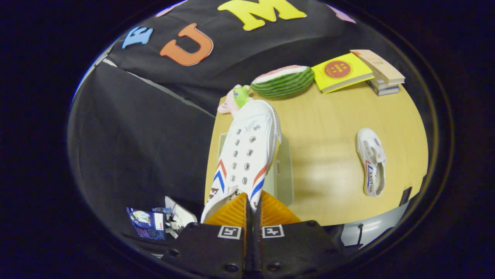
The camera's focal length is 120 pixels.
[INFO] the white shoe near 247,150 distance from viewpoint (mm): 145
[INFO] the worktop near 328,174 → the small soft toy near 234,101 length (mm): 542
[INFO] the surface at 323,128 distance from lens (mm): 404
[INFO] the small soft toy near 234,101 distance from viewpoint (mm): 579
